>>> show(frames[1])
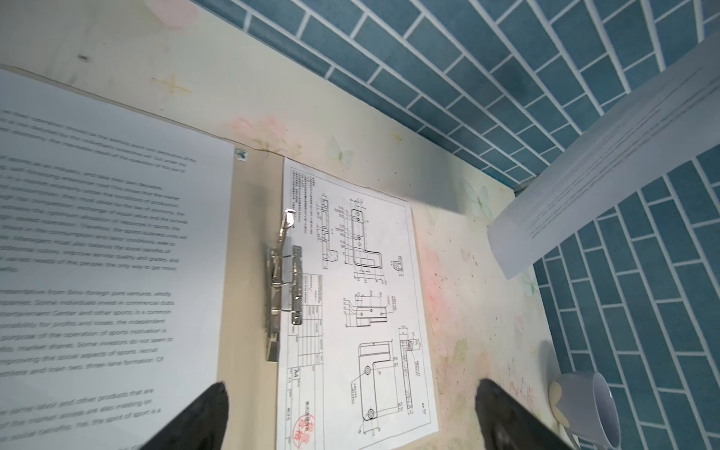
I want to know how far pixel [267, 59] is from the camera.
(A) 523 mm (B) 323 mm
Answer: (B)
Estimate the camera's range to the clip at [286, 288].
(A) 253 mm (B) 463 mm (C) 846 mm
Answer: (A)
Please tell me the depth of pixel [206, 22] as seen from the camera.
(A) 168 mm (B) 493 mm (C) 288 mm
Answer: (C)
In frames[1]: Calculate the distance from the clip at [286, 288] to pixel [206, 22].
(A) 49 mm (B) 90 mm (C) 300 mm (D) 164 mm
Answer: (C)
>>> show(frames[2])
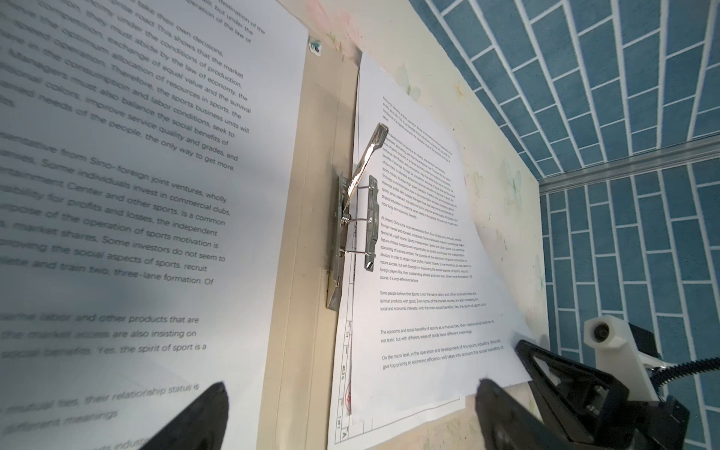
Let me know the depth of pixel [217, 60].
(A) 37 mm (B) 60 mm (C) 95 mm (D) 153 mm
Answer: (D)
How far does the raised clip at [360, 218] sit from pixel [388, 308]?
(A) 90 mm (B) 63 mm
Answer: (A)
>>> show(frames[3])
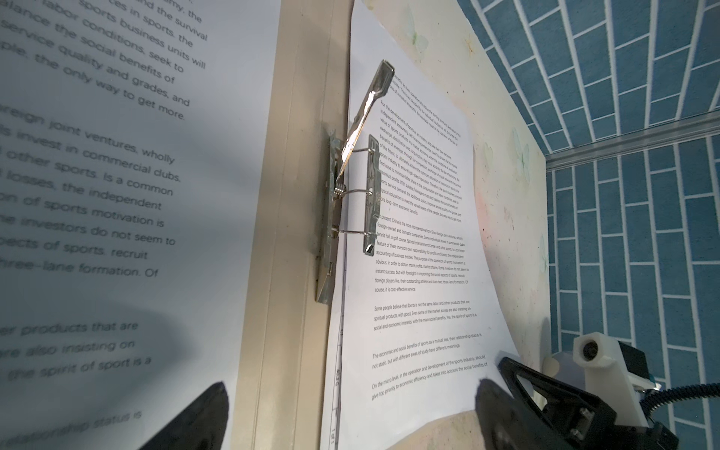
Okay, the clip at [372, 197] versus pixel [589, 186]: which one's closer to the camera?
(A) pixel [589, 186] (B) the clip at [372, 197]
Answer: (B)
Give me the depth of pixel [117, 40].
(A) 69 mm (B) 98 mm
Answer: (B)
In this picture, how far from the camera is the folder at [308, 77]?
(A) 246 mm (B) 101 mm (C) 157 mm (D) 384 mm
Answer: (C)
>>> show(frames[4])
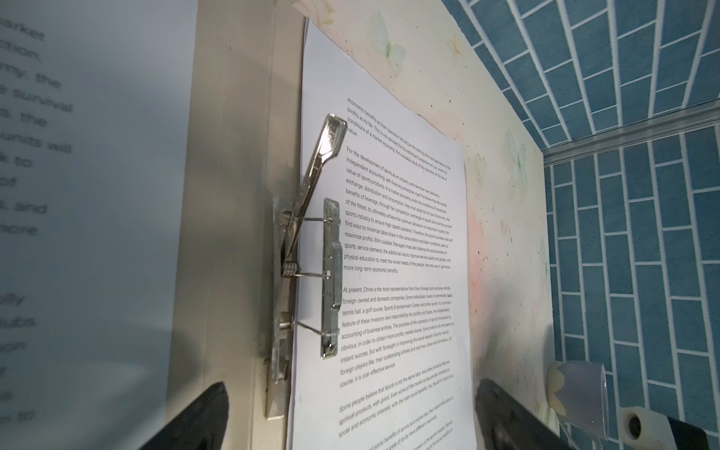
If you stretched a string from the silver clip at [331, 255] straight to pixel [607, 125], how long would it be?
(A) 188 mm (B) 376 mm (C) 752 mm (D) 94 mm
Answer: (C)
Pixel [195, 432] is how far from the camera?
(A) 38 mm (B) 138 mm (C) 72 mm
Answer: (C)
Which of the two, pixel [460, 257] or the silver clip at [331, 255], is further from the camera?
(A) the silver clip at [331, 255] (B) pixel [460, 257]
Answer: (B)
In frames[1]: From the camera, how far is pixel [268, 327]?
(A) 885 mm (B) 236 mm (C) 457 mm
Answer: (B)
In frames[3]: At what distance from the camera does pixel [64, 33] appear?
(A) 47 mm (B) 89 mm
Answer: (B)
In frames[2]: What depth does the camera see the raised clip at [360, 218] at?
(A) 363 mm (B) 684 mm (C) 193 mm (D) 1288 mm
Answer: (C)
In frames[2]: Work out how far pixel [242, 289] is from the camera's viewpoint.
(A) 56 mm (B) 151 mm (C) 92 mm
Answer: (B)
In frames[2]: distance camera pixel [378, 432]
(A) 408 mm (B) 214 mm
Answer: (B)
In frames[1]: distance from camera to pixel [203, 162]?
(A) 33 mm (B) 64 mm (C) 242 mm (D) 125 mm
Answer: (C)
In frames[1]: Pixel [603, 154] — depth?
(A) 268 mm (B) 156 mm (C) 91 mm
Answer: (A)
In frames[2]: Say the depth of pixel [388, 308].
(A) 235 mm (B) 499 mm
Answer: (A)
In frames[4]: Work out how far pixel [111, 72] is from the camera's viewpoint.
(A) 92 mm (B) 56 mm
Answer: (A)
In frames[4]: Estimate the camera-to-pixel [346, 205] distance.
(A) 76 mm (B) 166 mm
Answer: (B)
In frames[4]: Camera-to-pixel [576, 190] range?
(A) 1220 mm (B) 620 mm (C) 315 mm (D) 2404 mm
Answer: (B)
